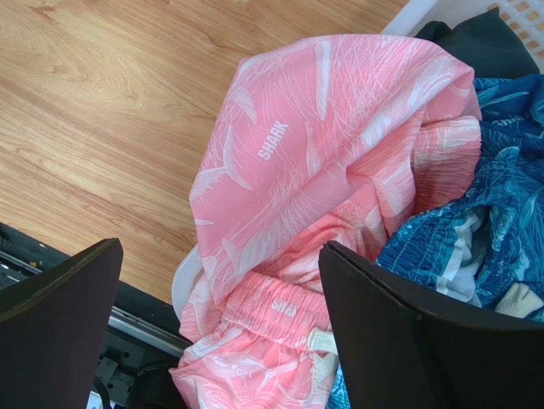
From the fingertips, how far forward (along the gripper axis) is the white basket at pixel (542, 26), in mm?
About 176 mm
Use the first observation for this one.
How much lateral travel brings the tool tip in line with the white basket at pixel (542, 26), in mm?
Right: 227 mm
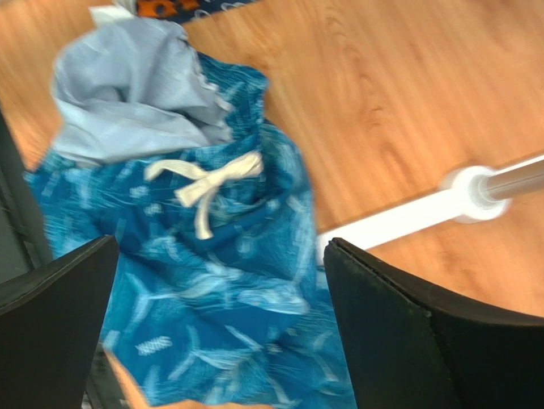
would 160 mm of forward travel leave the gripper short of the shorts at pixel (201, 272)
No
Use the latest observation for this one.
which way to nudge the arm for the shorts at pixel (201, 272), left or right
Left
